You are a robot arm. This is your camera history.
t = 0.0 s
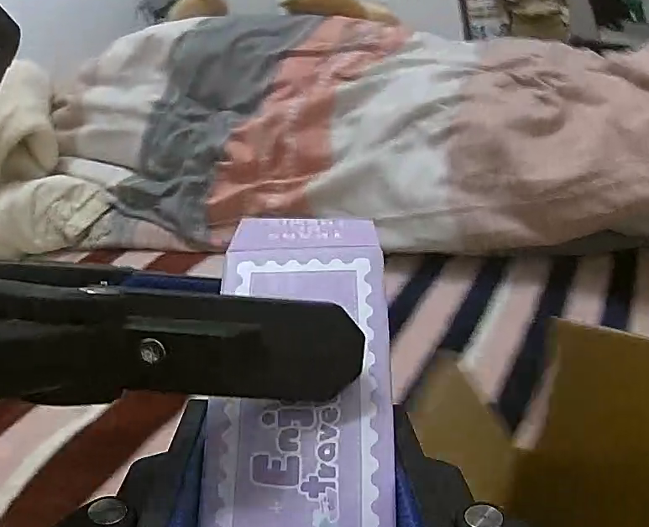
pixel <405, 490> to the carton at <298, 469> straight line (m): 0.02
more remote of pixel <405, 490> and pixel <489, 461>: pixel <489, 461>
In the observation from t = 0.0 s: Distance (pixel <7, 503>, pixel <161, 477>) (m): 0.41
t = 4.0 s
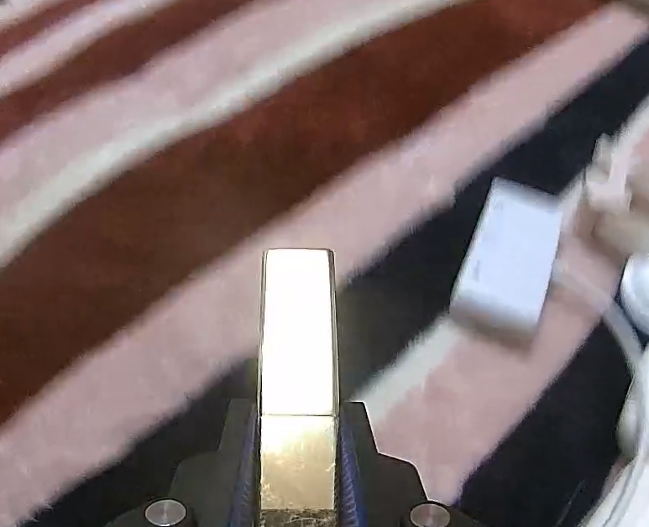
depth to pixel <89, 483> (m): 0.13
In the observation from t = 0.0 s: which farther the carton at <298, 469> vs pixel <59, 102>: pixel <59, 102>
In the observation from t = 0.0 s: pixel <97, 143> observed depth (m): 0.76
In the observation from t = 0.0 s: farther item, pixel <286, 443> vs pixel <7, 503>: pixel <7, 503>
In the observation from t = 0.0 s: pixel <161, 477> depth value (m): 0.08
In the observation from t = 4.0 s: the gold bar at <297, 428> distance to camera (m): 0.10
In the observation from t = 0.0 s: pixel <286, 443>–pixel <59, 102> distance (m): 0.91
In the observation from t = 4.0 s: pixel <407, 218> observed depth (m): 0.18
